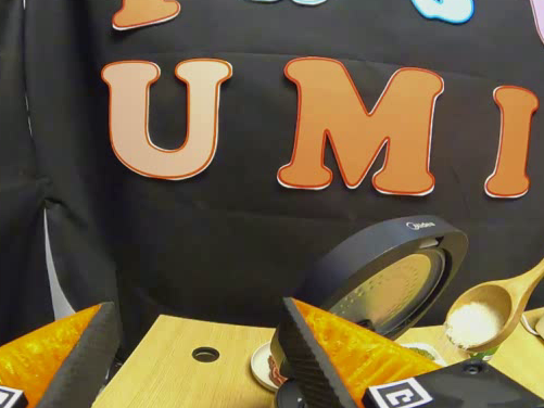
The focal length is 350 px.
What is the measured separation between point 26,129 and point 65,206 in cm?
28.1

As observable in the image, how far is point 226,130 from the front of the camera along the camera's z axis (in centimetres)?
76.0

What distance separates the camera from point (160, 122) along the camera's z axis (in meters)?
0.773

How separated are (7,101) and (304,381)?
93.7cm

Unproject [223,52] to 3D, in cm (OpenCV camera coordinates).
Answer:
(-9.8, -38.6, 70.8)

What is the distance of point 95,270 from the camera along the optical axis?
3.184ft

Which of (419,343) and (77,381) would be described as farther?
(419,343)

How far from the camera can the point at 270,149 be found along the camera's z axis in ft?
2.499

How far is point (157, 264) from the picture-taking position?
2.982 feet

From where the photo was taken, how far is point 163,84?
2.433 feet

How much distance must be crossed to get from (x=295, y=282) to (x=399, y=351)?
76.6 centimetres

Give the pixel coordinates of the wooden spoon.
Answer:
(496,300)

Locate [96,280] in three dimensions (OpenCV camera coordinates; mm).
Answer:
(-542, 295, 981)

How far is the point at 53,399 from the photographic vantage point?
2.65 inches

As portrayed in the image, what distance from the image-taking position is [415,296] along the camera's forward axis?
1.448ft

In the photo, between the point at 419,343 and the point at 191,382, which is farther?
the point at 419,343

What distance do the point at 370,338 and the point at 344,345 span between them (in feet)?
0.035

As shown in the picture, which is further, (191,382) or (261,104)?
(261,104)
